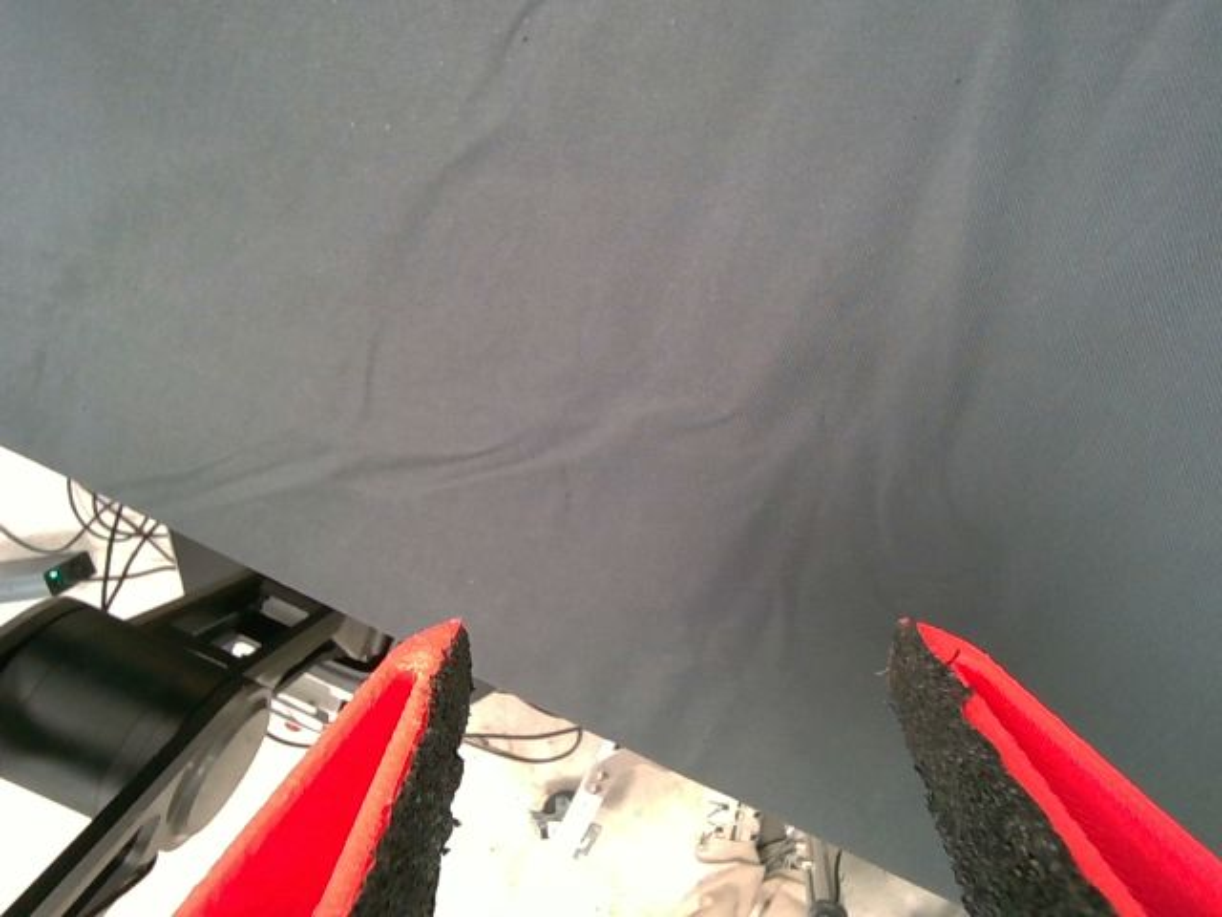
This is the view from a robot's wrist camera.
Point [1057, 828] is 18.8 centimeters above the table.
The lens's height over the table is 24.3 centimeters.
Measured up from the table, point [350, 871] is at 19.9 centimeters.
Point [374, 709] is 18.1 centimeters above the table.
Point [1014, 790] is 18.3 centimeters above the table.
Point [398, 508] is 0.0 centimeters above the table.
